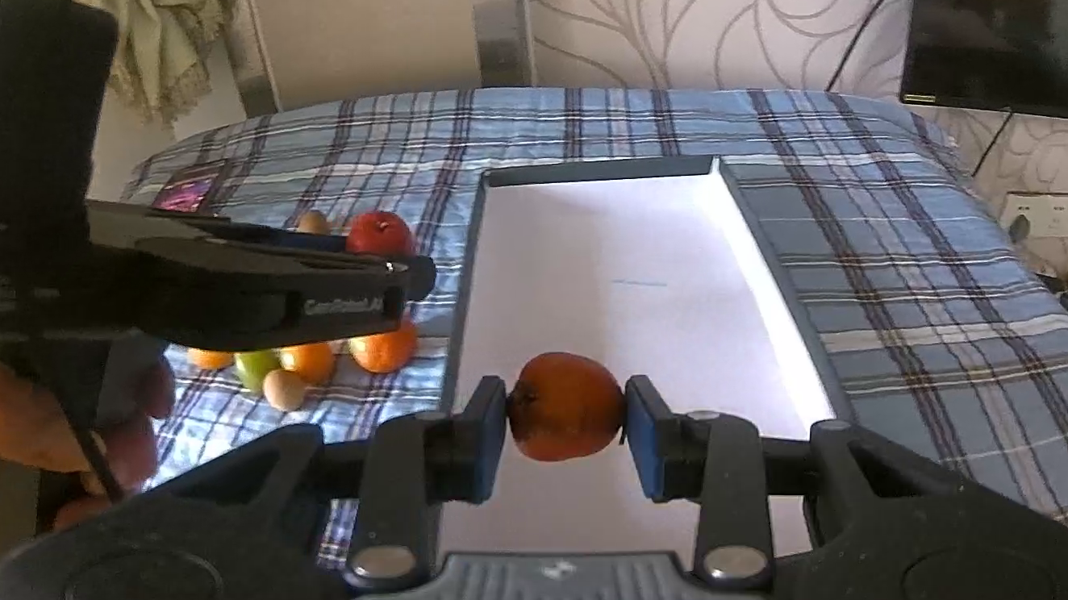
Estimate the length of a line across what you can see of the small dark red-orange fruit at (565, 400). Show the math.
Physical size ≈ 2.5 cm
Opposite edges: (565, 353), (565, 459)
Apparent size = 459 - 353 = 106 px
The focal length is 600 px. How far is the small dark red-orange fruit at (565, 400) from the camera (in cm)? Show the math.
Distance from the camera = focal length · physical size / apparent size = 600 · 2.5 / 106 = 14.2 cm
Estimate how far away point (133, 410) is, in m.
0.136
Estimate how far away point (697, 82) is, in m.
0.719
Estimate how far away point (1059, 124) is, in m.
0.674
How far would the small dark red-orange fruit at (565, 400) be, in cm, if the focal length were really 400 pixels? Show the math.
Distance from the camera = focal length · physical size / apparent size = 400 · 2.5 / 106 = 9.4 cm
